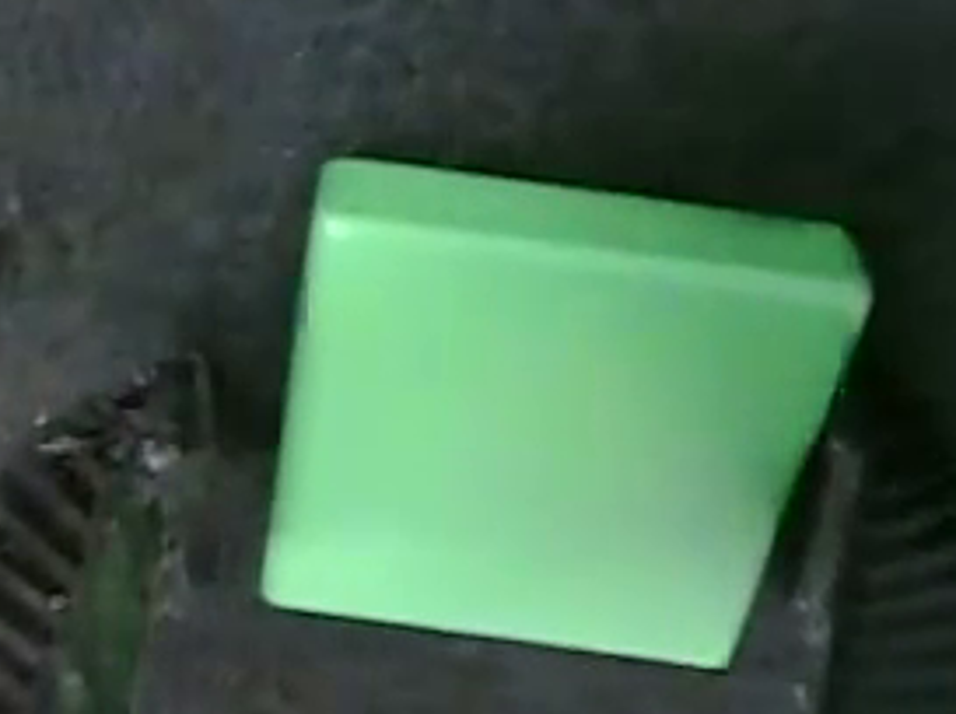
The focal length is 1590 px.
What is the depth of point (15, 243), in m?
0.113
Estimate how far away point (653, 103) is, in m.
0.102
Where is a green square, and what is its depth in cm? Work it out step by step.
Position in the image: (558, 393)
Edge pixels: (294, 379), (807, 452)
Apparent span = √((807 − 294)² + (452 − 379)²) = 518 px
Actual span ≈ 3.5 cm
Depth = focal length × actual span / apparent span = 1590 × 3.5 / 518 = 10.7 cm
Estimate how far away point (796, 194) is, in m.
0.105
